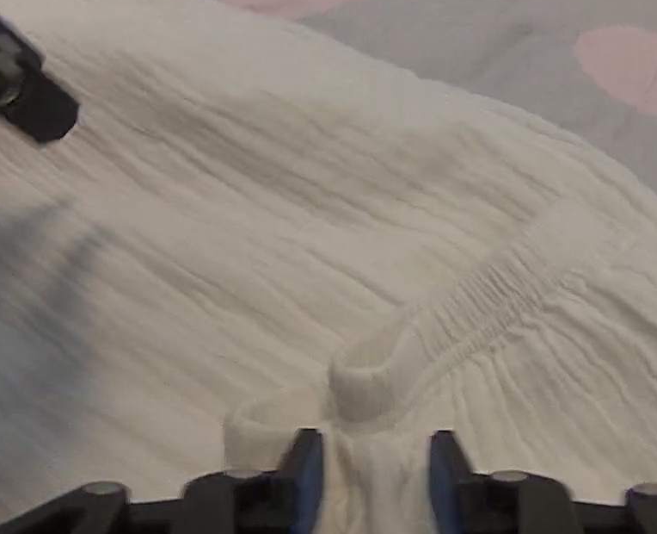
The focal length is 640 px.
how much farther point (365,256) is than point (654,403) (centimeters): 8.0
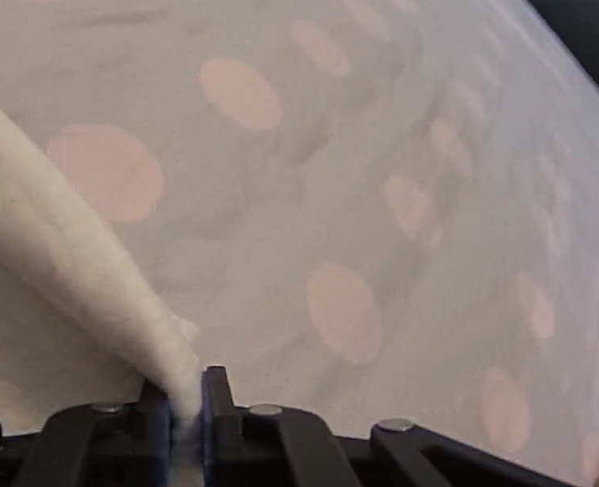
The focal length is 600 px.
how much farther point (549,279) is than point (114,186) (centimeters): 31.1
